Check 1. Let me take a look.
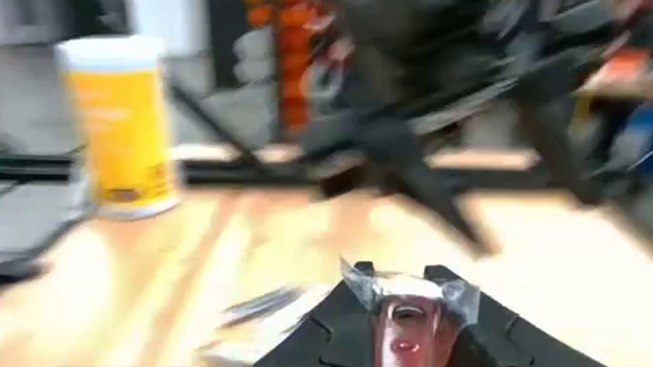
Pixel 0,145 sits 72 cm from the camera.
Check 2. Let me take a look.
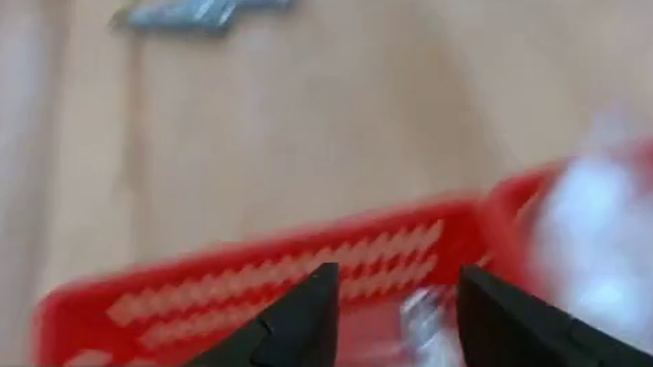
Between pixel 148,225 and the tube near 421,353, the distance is 14 cm.
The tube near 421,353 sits 17 cm from the camera.
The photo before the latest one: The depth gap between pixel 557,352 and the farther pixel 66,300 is 37 cm.
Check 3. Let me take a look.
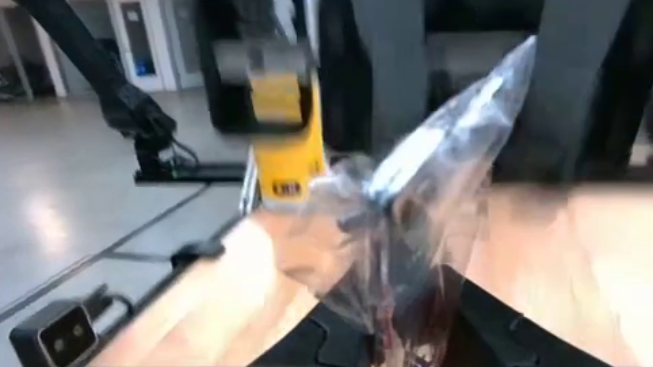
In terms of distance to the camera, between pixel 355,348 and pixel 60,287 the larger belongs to pixel 60,287.
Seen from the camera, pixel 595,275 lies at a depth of 39 cm.
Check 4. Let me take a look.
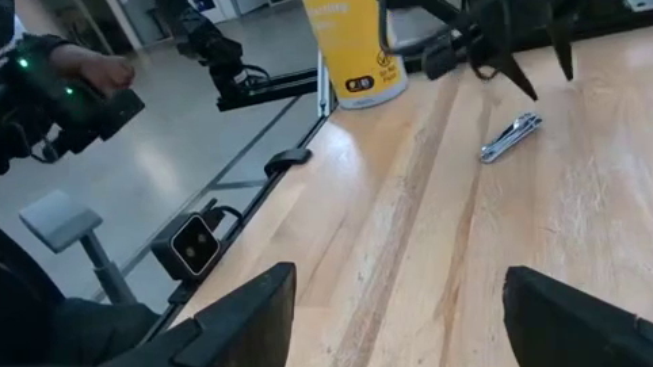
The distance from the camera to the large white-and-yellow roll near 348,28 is 56 cm.
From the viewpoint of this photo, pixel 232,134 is 338 cm away.
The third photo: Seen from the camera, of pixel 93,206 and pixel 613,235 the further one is pixel 93,206.
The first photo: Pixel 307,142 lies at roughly 21 cm from the camera.
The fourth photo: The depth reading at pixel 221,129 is 355 cm.
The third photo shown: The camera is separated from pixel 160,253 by 244 cm.
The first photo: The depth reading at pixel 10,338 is 38 cm.
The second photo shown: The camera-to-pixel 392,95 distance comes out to 25 cm.
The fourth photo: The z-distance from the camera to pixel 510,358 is 23 cm.
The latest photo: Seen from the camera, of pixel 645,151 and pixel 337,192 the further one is pixel 337,192.
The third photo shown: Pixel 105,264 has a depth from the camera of 236 cm.
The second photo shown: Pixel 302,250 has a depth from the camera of 15 cm.
